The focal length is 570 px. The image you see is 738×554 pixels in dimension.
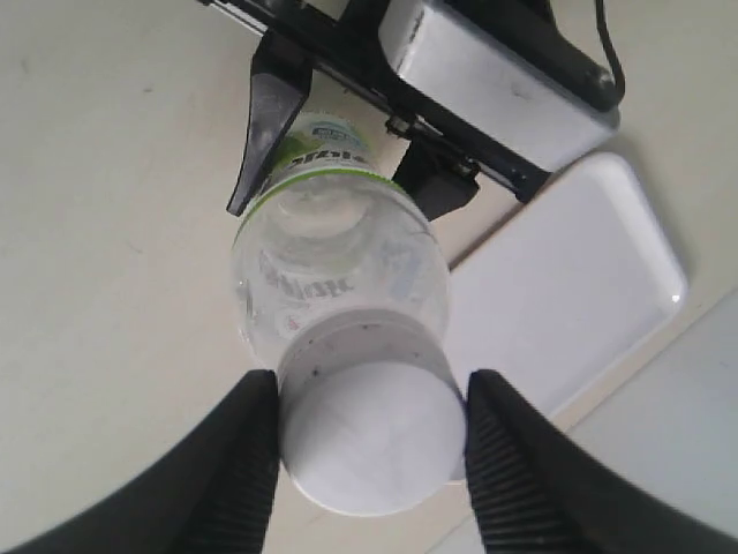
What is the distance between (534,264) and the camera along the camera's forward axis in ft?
1.381

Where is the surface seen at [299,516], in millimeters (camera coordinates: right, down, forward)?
(-8, 31, 68)

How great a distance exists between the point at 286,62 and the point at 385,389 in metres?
0.162

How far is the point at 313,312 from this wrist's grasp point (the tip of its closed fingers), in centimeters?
3.8

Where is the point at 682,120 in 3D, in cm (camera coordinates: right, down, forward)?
(22.1, -9.4, 40.4)

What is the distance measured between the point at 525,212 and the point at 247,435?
33.6cm

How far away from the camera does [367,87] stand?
0.754ft

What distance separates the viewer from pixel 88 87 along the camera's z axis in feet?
0.908

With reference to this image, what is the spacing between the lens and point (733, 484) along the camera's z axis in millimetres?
428

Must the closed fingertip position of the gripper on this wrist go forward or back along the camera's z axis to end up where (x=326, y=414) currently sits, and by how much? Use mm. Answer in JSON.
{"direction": "back", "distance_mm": 22}

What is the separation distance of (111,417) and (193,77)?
0.220 meters

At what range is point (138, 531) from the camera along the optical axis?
0.064 meters

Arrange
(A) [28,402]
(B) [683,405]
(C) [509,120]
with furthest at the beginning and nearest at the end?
(B) [683,405], (A) [28,402], (C) [509,120]

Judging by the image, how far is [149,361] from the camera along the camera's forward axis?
356mm

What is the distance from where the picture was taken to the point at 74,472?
37.6 cm

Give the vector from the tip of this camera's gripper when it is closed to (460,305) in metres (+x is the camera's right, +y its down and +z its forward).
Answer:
(0.067, 0.003, 0.295)

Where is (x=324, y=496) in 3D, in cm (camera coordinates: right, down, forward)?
(-0.5, 3.1, 7.2)

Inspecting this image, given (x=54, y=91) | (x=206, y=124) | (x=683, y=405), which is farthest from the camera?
(x=683, y=405)

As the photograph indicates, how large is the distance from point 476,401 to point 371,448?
22 mm

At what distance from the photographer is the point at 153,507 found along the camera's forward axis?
69 mm

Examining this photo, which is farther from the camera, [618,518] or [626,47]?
[626,47]

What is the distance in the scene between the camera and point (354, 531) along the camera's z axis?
0.064m

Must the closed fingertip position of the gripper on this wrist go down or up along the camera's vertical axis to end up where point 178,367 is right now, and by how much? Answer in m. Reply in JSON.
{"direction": "down", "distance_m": 0.038}

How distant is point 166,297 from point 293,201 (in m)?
0.195

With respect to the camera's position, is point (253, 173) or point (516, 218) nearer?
point (253, 173)

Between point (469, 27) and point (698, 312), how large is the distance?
1.526 ft

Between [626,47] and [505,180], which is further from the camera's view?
[626,47]
